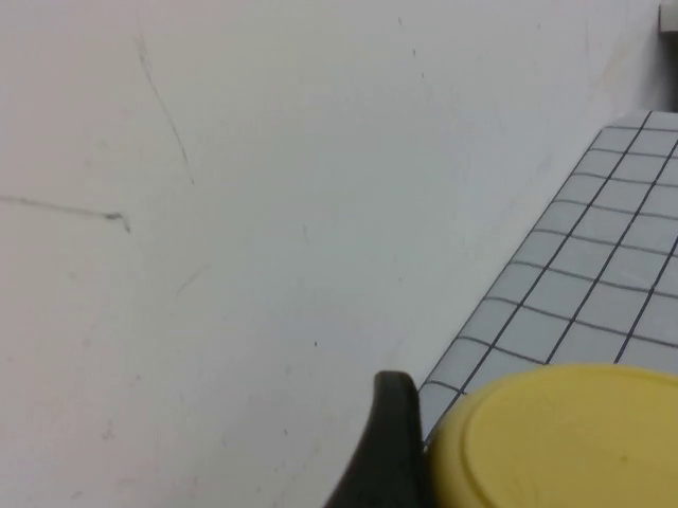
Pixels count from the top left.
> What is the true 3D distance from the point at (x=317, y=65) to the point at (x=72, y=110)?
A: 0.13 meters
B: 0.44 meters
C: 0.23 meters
A: 0.13 meters
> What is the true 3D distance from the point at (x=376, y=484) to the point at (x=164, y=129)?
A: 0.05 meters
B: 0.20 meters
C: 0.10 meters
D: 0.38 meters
B: 0.20 meters
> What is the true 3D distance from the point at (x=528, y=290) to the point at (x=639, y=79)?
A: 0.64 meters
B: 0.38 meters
B: 0.38 meters
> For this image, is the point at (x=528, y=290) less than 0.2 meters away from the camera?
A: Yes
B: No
B: No
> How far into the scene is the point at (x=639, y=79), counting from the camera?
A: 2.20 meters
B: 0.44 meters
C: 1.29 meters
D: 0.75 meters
D: 0.75 meters
